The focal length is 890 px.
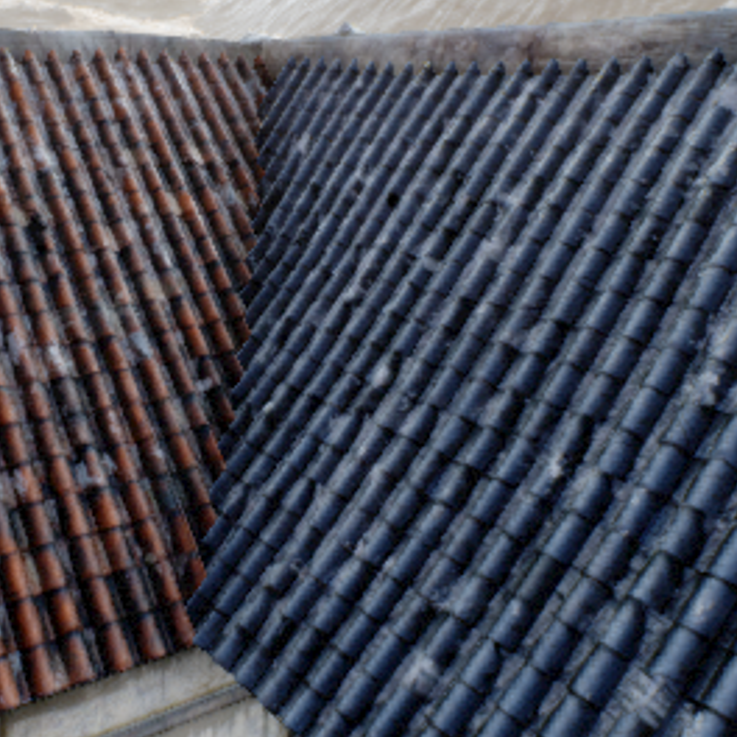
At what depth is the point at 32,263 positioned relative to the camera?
503 centimetres

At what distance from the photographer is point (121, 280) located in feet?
17.5

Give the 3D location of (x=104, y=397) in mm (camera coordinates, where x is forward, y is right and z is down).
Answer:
(4842, -1485, 160)

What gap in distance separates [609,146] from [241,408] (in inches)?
96.2

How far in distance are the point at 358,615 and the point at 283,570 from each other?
47 cm

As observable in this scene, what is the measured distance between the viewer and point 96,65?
245 inches

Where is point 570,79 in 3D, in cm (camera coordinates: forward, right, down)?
(516, 108, -162)

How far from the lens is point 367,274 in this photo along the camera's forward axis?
5271 mm

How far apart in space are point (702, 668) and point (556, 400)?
120 centimetres

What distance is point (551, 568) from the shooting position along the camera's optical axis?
379 centimetres

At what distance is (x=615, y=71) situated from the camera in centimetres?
504

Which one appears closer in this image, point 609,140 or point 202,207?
point 609,140

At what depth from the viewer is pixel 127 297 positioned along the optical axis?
528 centimetres

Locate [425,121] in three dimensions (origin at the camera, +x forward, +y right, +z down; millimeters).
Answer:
(5741, 330, -1585)

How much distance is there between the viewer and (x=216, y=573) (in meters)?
4.62

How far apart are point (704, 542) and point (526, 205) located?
6.48ft

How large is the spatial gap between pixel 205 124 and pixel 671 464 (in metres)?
4.25

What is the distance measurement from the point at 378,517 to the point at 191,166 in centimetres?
307

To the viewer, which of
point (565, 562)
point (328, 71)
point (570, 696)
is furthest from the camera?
point (328, 71)

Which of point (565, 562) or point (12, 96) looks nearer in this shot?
point (565, 562)

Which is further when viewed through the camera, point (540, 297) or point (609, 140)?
point (609, 140)

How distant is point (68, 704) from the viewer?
428cm

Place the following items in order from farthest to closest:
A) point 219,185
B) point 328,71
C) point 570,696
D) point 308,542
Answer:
point 328,71, point 219,185, point 308,542, point 570,696
